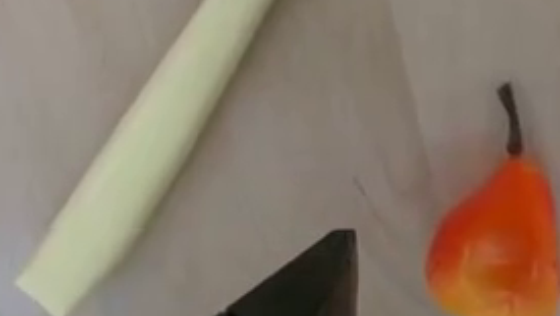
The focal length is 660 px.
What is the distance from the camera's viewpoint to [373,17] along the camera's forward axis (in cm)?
13.9

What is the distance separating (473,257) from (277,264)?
0.060m

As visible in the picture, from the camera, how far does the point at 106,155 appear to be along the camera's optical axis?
167 mm

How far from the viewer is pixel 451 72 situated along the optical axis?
0.136 meters

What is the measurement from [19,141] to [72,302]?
0.045m

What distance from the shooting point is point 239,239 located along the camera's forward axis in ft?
0.565

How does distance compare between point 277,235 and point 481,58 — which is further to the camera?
point 277,235

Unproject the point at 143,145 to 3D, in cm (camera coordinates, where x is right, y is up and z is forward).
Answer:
(-3.1, 0.3, 16.1)

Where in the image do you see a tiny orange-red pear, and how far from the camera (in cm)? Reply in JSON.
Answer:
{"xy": [499, 245], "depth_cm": 12.3}

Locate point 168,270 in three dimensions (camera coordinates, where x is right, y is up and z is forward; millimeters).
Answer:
(-29, -30, 184)

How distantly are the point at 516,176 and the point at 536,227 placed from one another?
0.042ft

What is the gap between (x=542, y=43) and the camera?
12.7cm

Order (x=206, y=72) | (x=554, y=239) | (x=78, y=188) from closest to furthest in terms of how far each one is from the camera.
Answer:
(x=554, y=239) → (x=206, y=72) → (x=78, y=188)

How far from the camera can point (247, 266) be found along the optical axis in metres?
0.174

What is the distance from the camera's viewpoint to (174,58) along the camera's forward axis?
151mm

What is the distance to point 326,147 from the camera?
15.4 cm

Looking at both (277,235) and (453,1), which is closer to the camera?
(453,1)

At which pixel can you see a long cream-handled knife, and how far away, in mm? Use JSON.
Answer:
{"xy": [208, 47], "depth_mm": 147}

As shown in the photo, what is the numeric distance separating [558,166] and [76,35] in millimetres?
118
